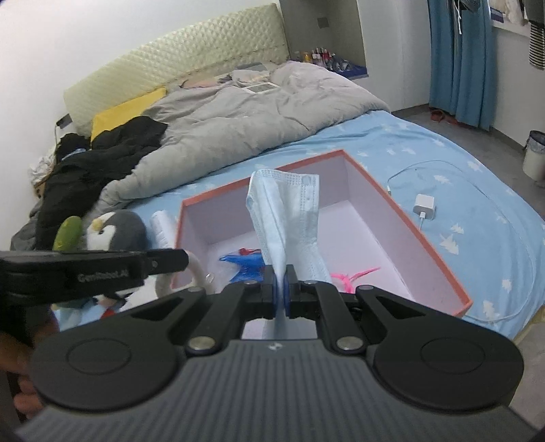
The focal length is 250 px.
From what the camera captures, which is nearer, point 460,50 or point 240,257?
point 240,257

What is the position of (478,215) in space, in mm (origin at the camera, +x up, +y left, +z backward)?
(-10, -391, -376)

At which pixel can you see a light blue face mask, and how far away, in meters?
(286, 211), 0.181 meters

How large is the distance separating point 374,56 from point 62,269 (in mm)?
1947

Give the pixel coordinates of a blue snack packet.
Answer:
[245, 265]

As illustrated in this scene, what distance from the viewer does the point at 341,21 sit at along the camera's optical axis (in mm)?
1451

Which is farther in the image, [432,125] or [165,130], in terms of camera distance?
[432,125]

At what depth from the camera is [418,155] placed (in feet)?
1.823

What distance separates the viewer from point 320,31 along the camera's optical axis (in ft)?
5.355

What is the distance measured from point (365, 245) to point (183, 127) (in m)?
0.773

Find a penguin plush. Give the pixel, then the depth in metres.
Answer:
(116, 228), 0.452 metres

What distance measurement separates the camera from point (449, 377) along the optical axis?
0.121 ft

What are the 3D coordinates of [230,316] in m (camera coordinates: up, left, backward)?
(-0.031, 0.014, -0.069)

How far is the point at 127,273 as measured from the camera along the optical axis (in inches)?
4.29

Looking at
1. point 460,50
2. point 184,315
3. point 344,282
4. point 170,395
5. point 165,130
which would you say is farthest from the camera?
point 460,50

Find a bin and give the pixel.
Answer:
[535,156]

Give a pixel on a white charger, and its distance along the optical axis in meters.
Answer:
(424, 206), 0.408 meters

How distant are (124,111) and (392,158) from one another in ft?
5.682

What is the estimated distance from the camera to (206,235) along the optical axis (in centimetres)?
47.4

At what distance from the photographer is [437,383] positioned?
0.119 ft

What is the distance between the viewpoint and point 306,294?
98 mm

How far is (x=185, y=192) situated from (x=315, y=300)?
2.029 feet

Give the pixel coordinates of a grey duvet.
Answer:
(238, 116)
